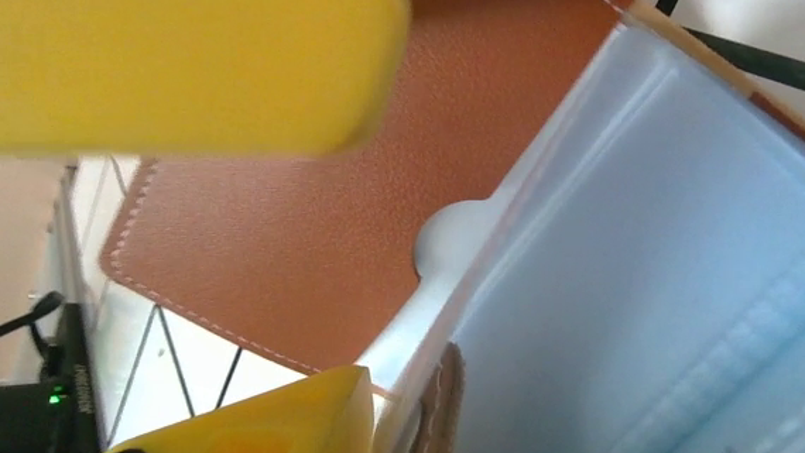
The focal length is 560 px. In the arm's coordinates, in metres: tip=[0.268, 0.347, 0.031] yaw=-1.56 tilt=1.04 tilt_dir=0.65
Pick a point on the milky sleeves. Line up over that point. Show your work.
Milky sleeves: at (664, 336)
Going straight down, the gripper lands at: (546, 386)
Gap right in the image: about 0.031 m
Gap up in the image: about 0.008 m
Image right, in the arm's axes = (cos(yaw), sin(yaw)) = (cos(-1.56), sin(-1.56)) = (0.011, -1.000)
Image up, in the arm's axes = (-sin(yaw), cos(yaw)) = (1.000, 0.011)
Move = gap right * image right + gap up * image up = 0.031 * (0.011, -1.000) + 0.008 * (1.000, 0.011) = (0.008, -0.031) m
New position = tip + move = (0.268, 0.347) + (0.008, -0.031) = (0.276, 0.316) m
Distance to move = sqrt(0.008^2 + (-0.031)^2) = 0.032 m
Already lined up (within 0.02 m)? 0.032 >= 0.02, so no
